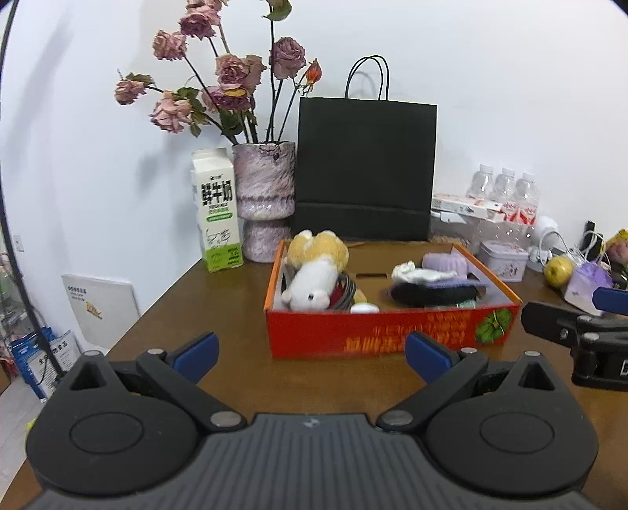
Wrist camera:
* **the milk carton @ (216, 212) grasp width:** 7.5 centimetres
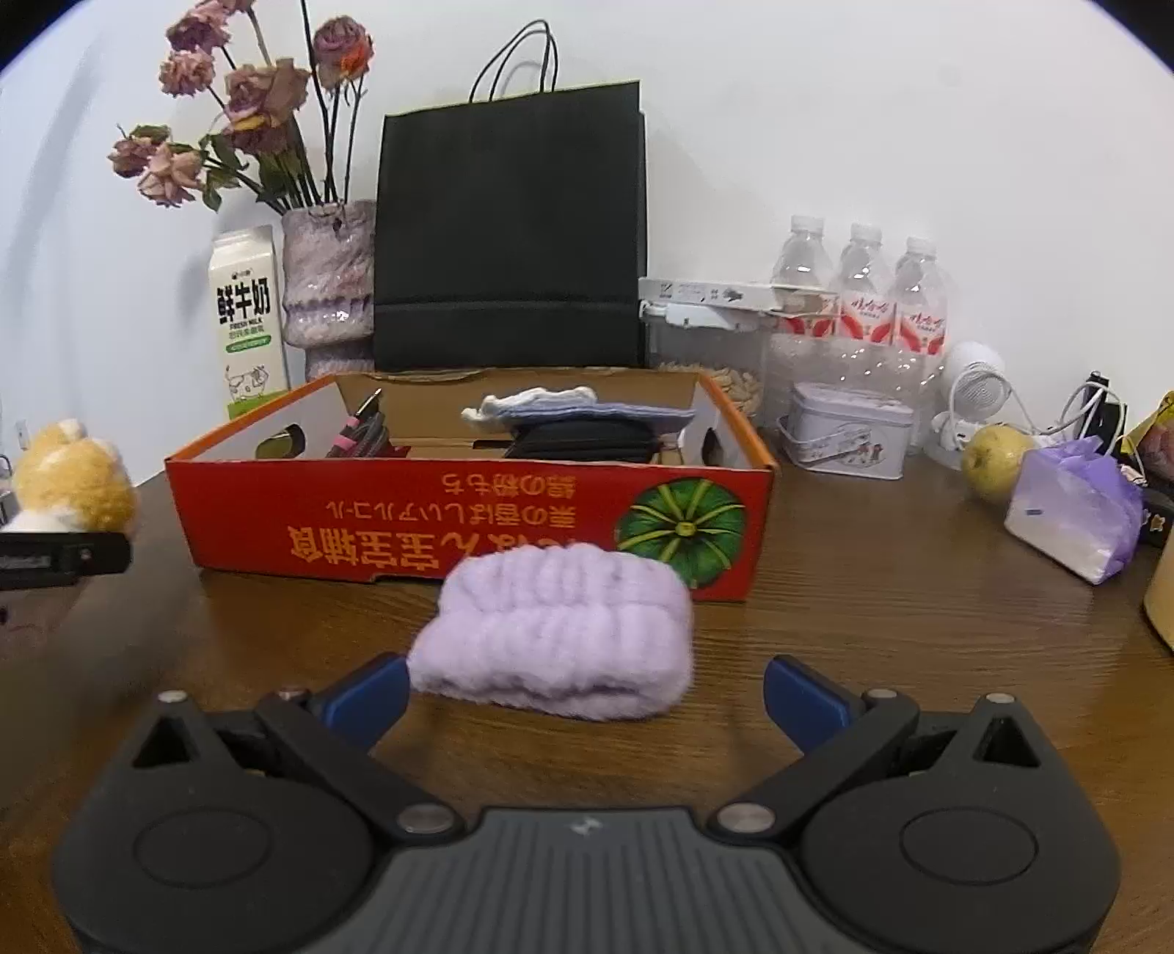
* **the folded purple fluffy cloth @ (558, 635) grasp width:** 6.2 centimetres
